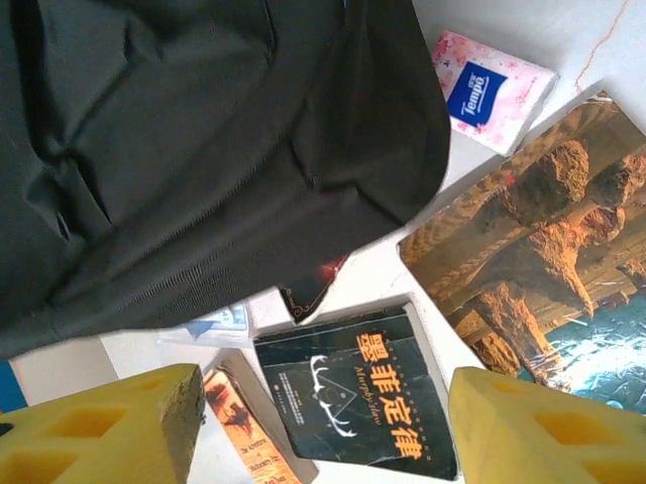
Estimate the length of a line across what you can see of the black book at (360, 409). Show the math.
Actual size ≈ 14.9 cm
Endpoints: (339, 320), (373, 465)
Size in the image = sqrt((373 - 339)^2 + (465 - 320)^2) = 149 px
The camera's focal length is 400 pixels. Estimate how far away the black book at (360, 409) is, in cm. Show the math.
Depth = focal length * actual size / size in the image = 400 * 14.9 / 149 = 40.0 cm
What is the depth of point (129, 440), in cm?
6.2
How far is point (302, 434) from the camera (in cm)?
44.0
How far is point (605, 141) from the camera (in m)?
0.228
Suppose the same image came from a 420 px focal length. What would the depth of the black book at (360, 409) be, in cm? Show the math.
Depth = focal length * actual size / size in the image = 420 * 14.9 / 149 = 42.0 cm
